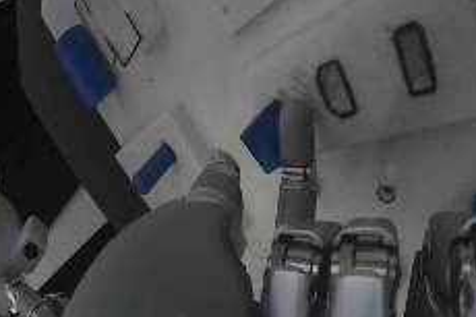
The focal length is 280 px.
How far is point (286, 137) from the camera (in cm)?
11.9
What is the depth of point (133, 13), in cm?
14.5
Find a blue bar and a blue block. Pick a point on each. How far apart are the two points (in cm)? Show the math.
Blue bar: pixel (162, 160), depth ≈ 21.0 cm
Blue block: pixel (75, 48), depth ≈ 19.8 cm
Offset in the image plane ≈ 10.8 cm
Depth offset = 21.0 - 19.8 = 1.2 cm
Total distance = sqrt(offset in the image plane^2 + depth offset^2) = sqrt(10.8^2 + 1.2^2) = 10.9 cm
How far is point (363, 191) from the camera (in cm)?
14.8
